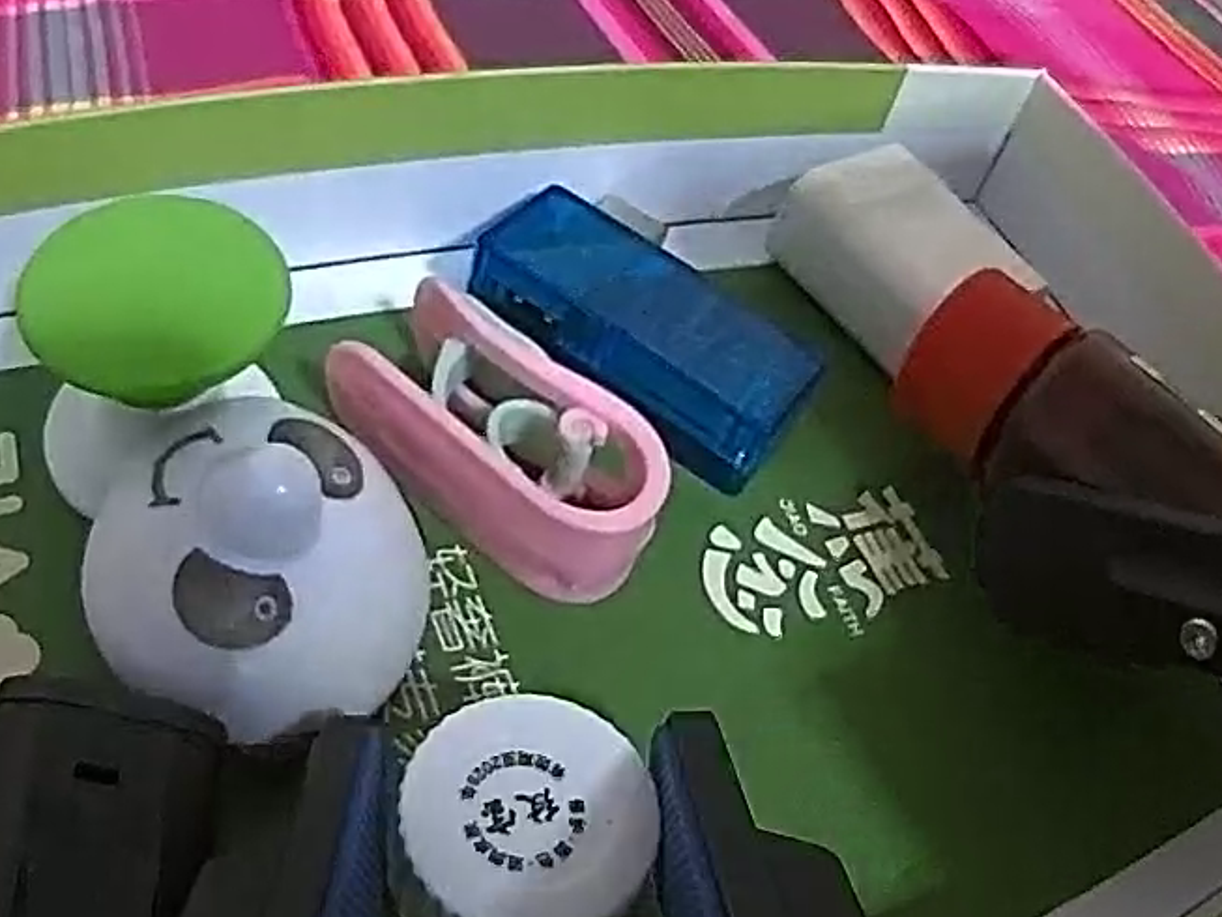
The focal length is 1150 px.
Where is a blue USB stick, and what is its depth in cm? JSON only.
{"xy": [637, 328], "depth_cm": 16.1}
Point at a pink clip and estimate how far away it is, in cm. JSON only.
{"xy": [513, 451], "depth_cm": 15.3}
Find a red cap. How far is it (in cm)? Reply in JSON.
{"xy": [968, 354], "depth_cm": 15.1}
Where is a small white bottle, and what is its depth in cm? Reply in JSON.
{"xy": [523, 824], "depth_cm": 10.9}
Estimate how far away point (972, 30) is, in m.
0.27
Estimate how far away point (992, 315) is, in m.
0.15
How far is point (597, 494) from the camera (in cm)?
14.7
